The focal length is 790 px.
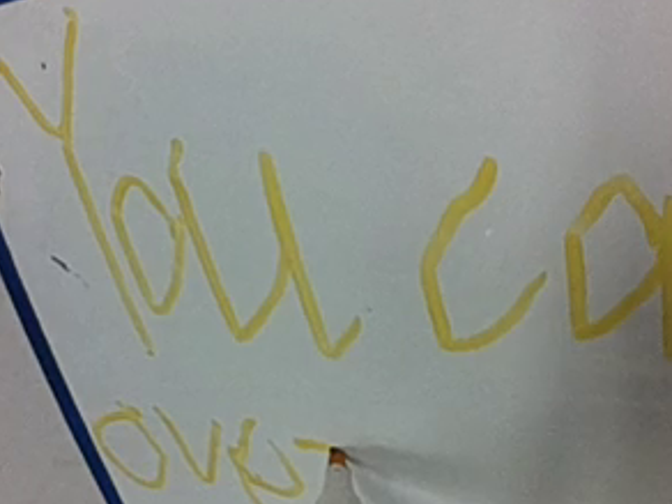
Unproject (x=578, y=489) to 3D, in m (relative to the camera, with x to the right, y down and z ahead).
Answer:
(0.040, 0.038, 0.121)

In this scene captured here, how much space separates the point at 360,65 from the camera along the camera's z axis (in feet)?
0.338

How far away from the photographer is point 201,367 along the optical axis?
14.9 cm

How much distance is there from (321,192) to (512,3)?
0.134 ft

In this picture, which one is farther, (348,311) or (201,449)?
(201,449)

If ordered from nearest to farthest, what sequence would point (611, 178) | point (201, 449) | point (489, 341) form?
point (611, 178) < point (489, 341) < point (201, 449)

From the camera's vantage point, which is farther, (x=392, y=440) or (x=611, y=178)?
(x=392, y=440)

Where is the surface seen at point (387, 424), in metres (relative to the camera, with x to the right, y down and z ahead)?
(0.009, 0.030, 0.133)

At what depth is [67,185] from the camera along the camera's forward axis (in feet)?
0.464

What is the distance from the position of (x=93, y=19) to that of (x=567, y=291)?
83 mm

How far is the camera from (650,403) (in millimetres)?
107

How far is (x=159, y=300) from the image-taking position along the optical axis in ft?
0.475

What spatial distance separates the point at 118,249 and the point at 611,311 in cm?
8.8

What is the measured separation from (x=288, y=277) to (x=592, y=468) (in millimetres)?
57

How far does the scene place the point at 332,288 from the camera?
4.89 inches

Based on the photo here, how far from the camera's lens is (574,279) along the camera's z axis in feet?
0.340

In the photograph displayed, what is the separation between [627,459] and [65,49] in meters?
0.112

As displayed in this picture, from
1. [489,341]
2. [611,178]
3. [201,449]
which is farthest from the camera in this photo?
[201,449]

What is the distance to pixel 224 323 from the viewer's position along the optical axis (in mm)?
140

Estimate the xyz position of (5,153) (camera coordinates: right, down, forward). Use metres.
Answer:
(-0.064, -0.020, 0.146)

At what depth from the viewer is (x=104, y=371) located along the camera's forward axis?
16.6cm

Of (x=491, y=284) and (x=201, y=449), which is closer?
(x=491, y=284)

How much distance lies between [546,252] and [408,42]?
0.033 meters
